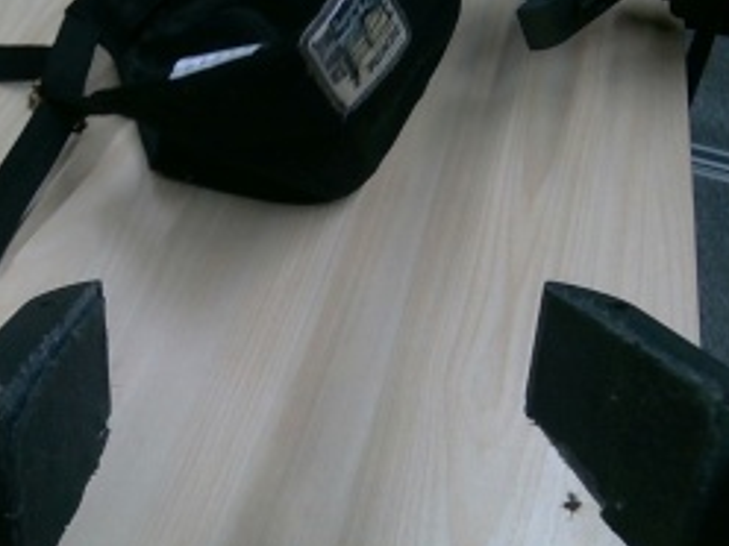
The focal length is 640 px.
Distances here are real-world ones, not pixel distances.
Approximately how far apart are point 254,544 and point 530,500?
3.42 inches

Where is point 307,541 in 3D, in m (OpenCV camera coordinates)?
(-0.017, 0.080, 0.188)

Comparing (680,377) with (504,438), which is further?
(504,438)

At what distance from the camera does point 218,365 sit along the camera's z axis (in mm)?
218

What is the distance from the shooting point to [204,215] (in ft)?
0.844

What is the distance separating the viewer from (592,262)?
271 mm

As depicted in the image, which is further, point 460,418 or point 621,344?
point 460,418

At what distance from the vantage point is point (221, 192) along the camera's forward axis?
26.6 cm

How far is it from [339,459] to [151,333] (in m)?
0.080

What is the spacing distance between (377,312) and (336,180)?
0.187 feet

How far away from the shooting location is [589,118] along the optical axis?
327mm

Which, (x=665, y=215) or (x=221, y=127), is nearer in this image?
(x=221, y=127)

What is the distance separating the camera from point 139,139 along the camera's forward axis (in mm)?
279

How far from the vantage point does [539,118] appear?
323mm

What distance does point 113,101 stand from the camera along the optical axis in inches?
8.46

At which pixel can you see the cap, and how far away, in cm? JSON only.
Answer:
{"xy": [274, 63], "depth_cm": 17.5}

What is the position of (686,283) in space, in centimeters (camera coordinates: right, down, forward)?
(12.4, 0.4, 27.2)

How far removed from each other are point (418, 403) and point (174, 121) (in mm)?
128
